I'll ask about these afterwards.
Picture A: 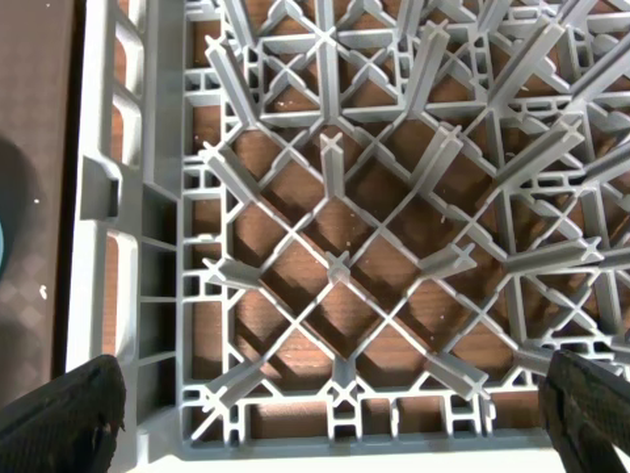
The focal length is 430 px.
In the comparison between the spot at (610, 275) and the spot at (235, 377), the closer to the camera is the spot at (235, 377).
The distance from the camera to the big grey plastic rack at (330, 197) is 10.3 in.
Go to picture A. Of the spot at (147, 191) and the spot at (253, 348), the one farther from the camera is the spot at (253, 348).
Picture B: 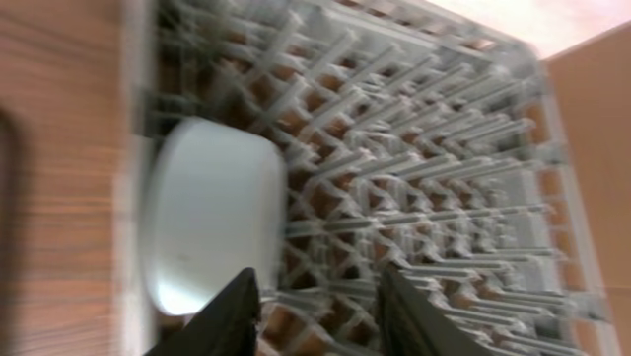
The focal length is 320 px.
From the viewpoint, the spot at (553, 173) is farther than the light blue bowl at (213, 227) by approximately 9.9 in.
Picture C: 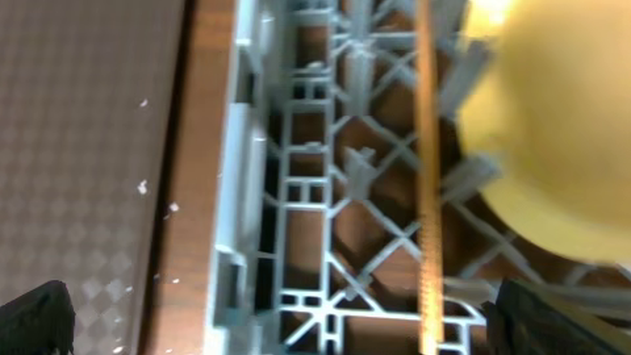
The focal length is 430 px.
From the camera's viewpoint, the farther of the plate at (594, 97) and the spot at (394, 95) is the spot at (394, 95).
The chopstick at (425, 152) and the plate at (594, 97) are 3.3 in apart.
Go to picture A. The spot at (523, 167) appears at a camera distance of 9.0 in.
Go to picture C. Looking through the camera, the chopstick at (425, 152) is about 9.8 in away.
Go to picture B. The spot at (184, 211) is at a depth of 6.2 in.
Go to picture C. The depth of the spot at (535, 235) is 7.7 in.
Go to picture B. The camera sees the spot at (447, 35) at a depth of 15.0 in.
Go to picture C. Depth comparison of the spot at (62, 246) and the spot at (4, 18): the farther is the spot at (4, 18).
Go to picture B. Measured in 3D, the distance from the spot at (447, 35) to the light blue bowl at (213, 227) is 14.2 in.
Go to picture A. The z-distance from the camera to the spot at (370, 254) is 10.7 in.
